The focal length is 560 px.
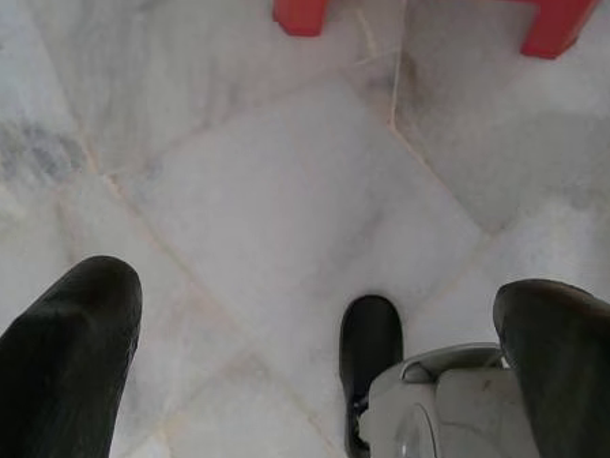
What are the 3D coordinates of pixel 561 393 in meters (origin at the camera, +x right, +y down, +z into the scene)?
(0.038, 0.024, 0.082)

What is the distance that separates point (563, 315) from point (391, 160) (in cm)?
56.9

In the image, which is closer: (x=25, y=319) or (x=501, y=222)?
(x=25, y=319)

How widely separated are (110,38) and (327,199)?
0.32m

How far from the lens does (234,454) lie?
0.62 m

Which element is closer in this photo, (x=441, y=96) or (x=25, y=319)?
(x=25, y=319)

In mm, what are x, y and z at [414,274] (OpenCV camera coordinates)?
(123, 52, 631)

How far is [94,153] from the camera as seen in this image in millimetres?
657

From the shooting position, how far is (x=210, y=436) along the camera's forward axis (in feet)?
2.06

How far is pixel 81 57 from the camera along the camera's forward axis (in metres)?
0.67

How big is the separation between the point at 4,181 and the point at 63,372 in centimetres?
68.7

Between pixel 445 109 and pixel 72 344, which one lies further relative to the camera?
pixel 445 109

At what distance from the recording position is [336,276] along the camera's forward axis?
633 mm

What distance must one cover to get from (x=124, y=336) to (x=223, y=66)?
60.7cm

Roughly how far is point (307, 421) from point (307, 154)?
1.001 feet

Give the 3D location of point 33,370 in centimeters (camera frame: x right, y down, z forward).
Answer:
(-3.2, 1.7, 6.4)

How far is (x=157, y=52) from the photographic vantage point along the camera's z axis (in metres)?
0.66

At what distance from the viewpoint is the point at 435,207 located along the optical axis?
2.090 ft

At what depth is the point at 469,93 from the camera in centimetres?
64.6

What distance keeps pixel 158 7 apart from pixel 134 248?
288mm

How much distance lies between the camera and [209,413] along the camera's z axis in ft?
2.06
